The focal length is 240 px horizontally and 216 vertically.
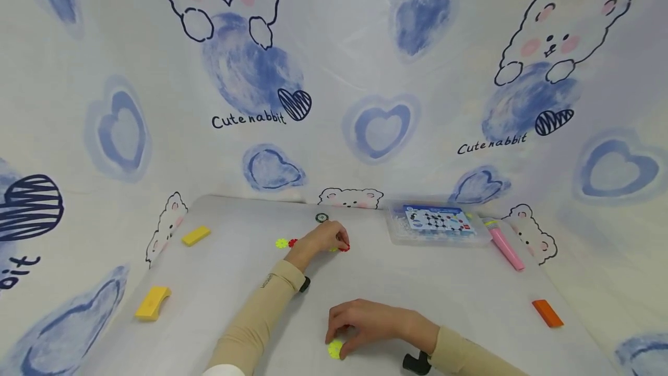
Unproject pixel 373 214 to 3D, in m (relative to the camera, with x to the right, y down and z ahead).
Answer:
(0.120, 0.094, 0.787)

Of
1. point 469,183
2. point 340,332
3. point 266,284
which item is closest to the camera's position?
point 266,284

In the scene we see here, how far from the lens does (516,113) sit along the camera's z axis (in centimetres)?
57.8

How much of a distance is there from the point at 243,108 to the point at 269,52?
0.521 feet

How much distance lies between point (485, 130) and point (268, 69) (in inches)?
21.05

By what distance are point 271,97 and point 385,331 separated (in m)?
0.532

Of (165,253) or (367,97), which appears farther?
(165,253)

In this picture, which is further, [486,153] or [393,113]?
[486,153]

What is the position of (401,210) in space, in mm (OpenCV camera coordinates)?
(195, 75, 732)

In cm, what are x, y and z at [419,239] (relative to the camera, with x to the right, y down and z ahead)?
(23.5, 16.2, 68.4)

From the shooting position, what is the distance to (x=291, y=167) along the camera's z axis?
0.661 metres

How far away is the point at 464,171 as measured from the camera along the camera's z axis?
686 millimetres

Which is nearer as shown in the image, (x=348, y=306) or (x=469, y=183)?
(x=348, y=306)

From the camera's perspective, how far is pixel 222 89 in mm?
491

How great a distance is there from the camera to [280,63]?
16.28 inches

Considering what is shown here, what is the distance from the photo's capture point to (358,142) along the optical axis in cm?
53.3

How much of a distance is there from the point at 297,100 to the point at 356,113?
11.7 centimetres

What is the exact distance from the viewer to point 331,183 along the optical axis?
678 millimetres

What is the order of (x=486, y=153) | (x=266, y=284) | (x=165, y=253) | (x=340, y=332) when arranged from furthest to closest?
(x=486, y=153)
(x=165, y=253)
(x=340, y=332)
(x=266, y=284)

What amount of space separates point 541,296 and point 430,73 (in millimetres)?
650

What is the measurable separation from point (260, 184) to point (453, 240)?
58.6 centimetres

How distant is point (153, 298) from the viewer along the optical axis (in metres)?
0.474

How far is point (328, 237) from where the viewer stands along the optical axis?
55.8 cm
